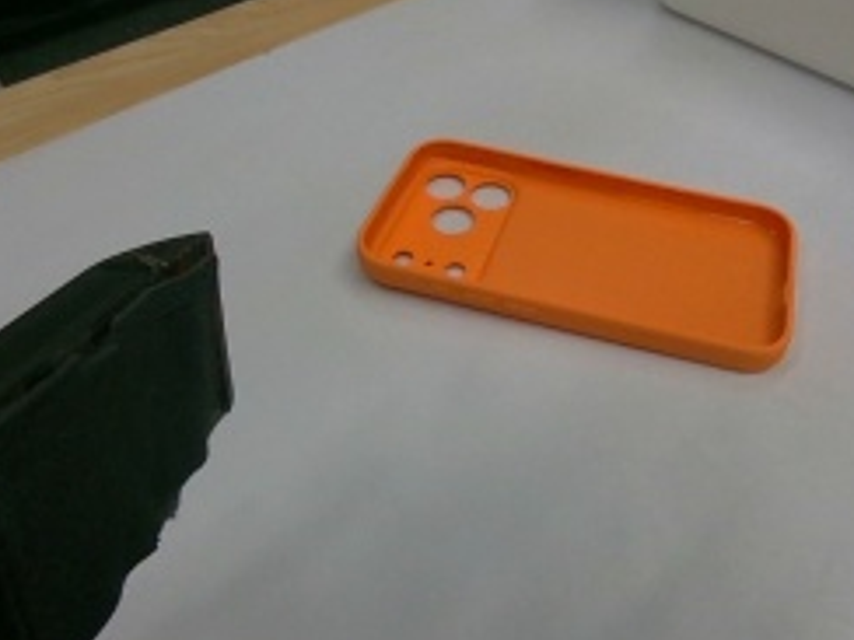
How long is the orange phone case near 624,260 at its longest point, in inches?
I'd guess 6in.
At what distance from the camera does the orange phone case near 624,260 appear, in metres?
0.28m.
